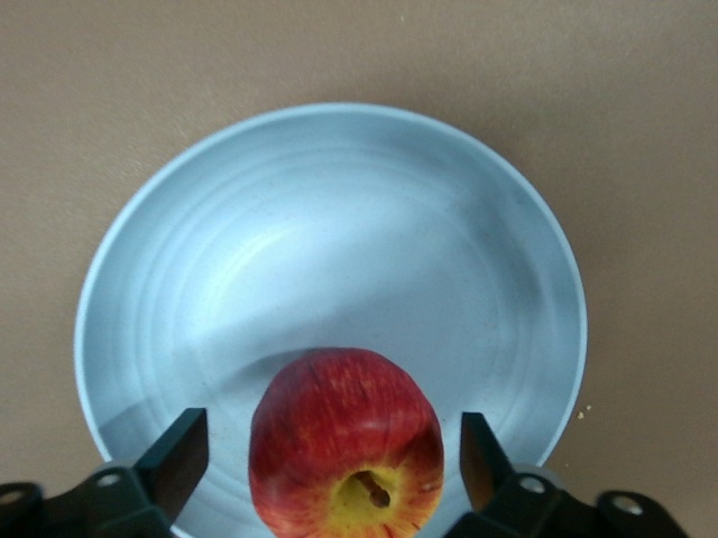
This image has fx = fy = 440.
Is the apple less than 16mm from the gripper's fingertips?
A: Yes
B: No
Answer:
B
